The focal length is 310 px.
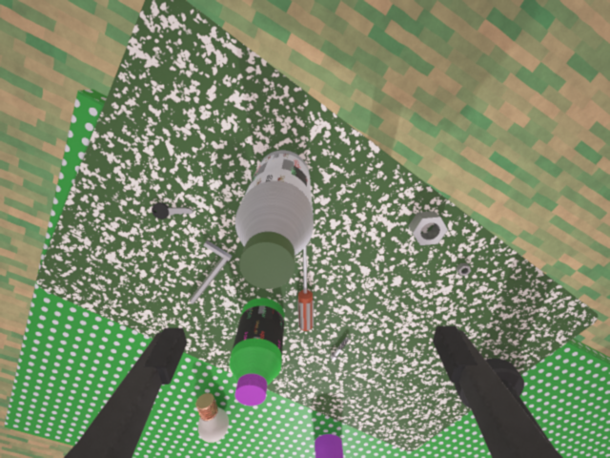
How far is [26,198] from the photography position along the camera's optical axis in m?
1.216

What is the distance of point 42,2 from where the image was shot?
0.945m

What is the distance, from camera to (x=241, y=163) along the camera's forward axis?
1.043 feet

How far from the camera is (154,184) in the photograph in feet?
1.071

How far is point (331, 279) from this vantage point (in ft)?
1.249

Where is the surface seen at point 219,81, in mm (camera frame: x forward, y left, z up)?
(285, 78, 134)

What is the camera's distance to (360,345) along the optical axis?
0.429 m

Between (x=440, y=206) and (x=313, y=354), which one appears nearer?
(x=440, y=206)

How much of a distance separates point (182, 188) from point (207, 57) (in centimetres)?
12.8

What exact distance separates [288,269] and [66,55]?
1269 millimetres

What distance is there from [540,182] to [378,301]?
1.186 metres

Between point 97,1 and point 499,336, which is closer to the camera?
point 499,336

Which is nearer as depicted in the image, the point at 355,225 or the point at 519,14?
the point at 355,225

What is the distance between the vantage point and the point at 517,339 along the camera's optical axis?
0.427m

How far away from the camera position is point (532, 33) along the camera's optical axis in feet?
3.260

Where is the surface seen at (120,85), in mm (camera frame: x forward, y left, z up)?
(285, 168, 131)

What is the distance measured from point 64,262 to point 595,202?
169.7 cm

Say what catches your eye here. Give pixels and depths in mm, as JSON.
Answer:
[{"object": "screwdriver", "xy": [305, 301], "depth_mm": 372}, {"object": "bolt", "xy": [339, 348], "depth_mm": 422}, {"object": "bottle", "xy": [274, 219], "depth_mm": 187}, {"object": "nut", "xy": [430, 235], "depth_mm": 347}, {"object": "hex key", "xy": [213, 272], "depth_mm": 366}]
